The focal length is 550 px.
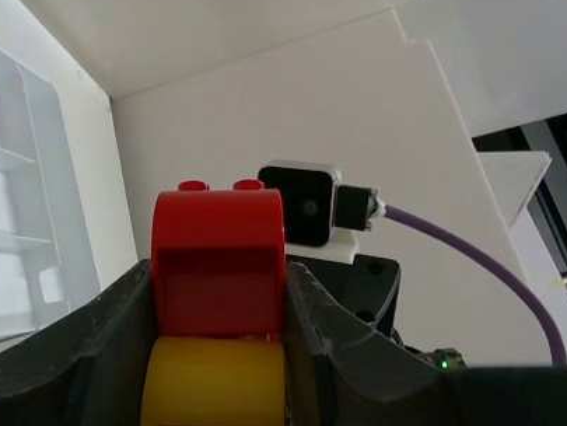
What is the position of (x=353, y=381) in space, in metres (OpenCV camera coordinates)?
(0.009, 0.021, 0.068)

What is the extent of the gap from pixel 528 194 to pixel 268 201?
1.595 metres

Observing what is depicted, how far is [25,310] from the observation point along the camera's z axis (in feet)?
1.574

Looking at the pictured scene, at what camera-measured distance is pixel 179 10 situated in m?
0.783

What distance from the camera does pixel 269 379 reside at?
119 millimetres

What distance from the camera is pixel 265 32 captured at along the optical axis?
885 millimetres

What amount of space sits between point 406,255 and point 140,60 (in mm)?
516

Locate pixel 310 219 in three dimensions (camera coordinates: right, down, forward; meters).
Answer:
(0.014, 0.003, 0.293)

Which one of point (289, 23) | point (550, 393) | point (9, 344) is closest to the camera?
point (550, 393)

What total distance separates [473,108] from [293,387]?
129.4cm

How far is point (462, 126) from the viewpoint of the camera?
2.796 feet

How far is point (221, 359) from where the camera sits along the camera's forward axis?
12.1 centimetres

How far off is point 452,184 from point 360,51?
0.881ft

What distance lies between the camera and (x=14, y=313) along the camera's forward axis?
46.2 centimetres

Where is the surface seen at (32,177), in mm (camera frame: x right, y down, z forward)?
(-238, -34, 506)

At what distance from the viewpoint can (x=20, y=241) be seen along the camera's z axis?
1.533 ft

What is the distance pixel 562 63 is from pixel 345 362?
1.321 metres

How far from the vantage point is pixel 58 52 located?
2.412 ft

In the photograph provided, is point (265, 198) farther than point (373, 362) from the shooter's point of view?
Yes

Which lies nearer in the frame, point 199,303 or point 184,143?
point 199,303

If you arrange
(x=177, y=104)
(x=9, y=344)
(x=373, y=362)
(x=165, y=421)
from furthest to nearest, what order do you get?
1. (x=177, y=104)
2. (x=9, y=344)
3. (x=165, y=421)
4. (x=373, y=362)

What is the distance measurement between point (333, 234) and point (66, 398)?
0.239 m
